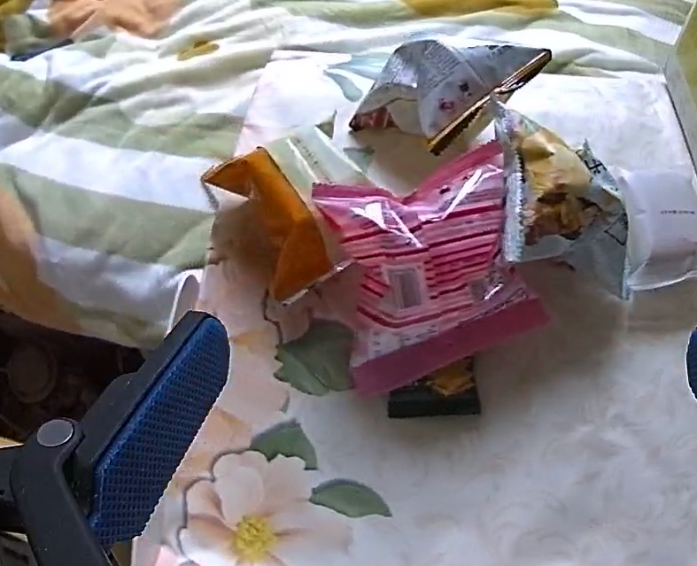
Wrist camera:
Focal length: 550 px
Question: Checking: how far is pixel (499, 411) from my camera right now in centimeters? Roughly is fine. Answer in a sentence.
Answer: That's 31 centimeters.

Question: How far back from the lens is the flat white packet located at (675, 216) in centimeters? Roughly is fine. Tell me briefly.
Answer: About 32 centimeters from the camera.

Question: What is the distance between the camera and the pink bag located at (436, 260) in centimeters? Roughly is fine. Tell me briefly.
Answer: 28 centimeters.

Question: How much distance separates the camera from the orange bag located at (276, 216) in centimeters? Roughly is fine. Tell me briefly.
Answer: Looks like 32 centimeters.

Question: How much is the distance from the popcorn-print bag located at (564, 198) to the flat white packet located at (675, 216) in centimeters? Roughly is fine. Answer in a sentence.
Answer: It's about 11 centimeters.

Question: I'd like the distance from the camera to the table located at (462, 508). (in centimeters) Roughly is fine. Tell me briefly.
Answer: Approximately 29 centimeters.

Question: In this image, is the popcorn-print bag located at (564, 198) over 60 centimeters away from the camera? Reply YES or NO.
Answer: NO.

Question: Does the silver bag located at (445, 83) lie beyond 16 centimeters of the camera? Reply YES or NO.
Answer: YES.

